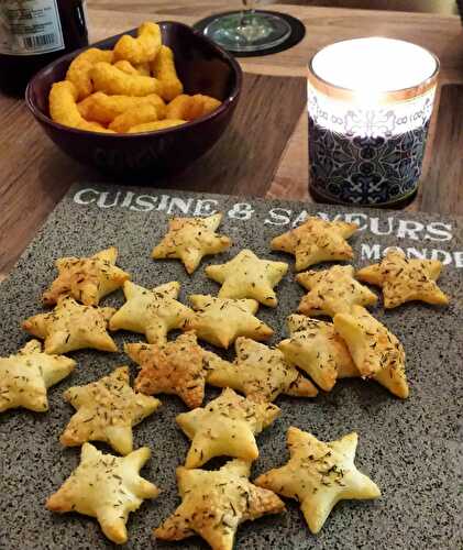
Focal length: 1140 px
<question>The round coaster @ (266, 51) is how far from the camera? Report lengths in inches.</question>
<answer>around 34.1 in</answer>
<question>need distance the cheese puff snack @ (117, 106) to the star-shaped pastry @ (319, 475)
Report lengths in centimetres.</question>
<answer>around 28.2 cm</answer>
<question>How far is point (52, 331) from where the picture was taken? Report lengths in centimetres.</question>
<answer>around 59.9 cm</answer>
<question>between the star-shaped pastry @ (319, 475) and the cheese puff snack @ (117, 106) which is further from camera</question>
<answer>the cheese puff snack</answer>
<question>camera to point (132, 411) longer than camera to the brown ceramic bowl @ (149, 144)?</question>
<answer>no</answer>
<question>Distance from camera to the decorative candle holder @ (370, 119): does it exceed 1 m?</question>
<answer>no</answer>
